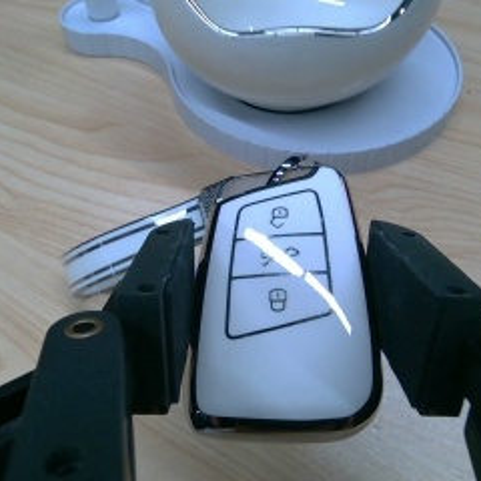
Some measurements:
### would the glossy key fob seen at (285, 375) be more than 5.3cm across
Yes or no?
no

### Which is nearer in depth, the round white chrome-rimmed bowl seen at (291, 55) or the glossy key fob seen at (285, 375)?
glossy key fob

### Using depth, how far is the glossy key fob seen at (285, 375) from the round white chrome-rimmed bowl seen at (291, 55) (centimetres)? Number only.
13.1

